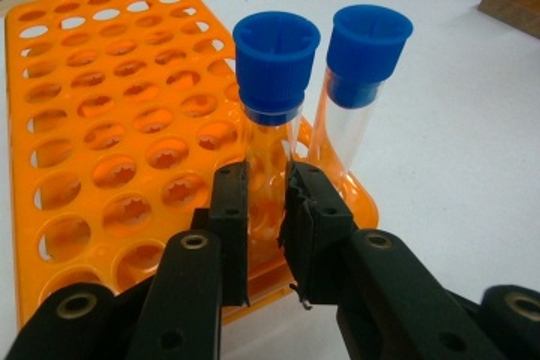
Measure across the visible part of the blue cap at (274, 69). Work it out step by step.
Real size ≈ 1.2 cm
Opposite edges: (236, 69), (311, 69)
Size in pixels = 311 - 236 = 75 px
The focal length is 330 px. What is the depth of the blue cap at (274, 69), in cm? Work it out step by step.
Distance = focal length · real size / size in pixels = 330 · 1.2 / 75 = 5.3 cm
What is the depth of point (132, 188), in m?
0.13
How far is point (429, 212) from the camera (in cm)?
17.0
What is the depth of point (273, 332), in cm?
13.8
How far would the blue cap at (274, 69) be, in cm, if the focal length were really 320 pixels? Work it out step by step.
Distance = focal length · real size / size in pixels = 320 · 1.2 / 75 = 5.1 cm
